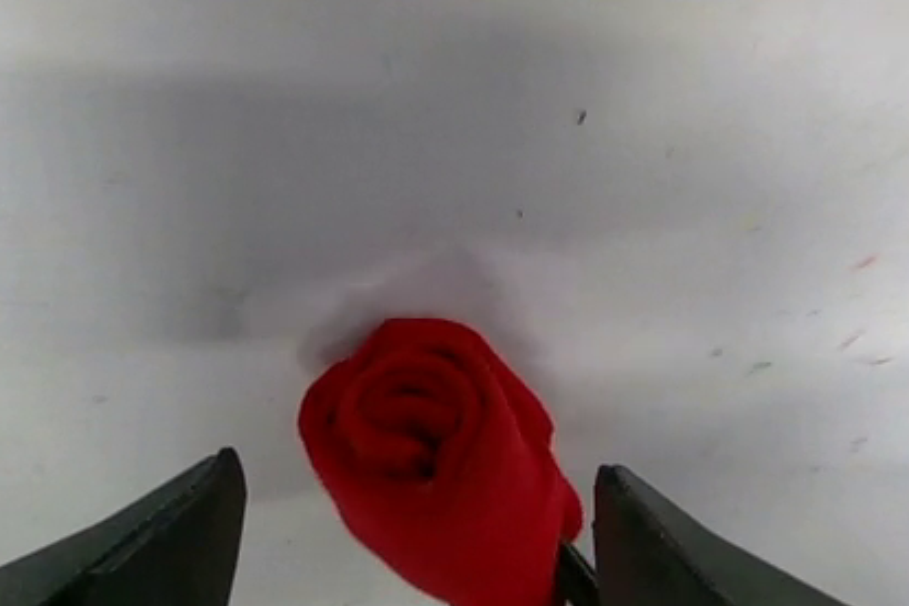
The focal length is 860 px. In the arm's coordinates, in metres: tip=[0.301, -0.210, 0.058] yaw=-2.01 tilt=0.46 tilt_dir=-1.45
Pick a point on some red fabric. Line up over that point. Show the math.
Red fabric: at (427, 442)
Spot straight below the gripper: (372, 395)
Offset right in the picture ≈ 0.008 m
Offset up in the picture ≈ -0.008 m
Picture right, in the arm's axes = (cos(yaw), sin(yaw)) = (cos(-2.01), sin(-2.01)) = (-0.425, -0.905)
Picture up, in the arm's axes = (-sin(yaw), cos(yaw)) = (0.905, -0.425)
Move = offset right * picture right + offset up * picture up = 0.008 * (-0.425, -0.905) + (-0.008) * (0.905, -0.425) = (-0.011, -0.004) m
Goal = tip + move = (0.301, -0.210) + (-0.011, -0.004) = (0.290, -0.214) m
Length of the move = sqrt((-0.011)^2 + (-0.004)^2) = 0.012 m
Lined up before the move (within 0.02 m)? 0.012 < 0.02, so yes
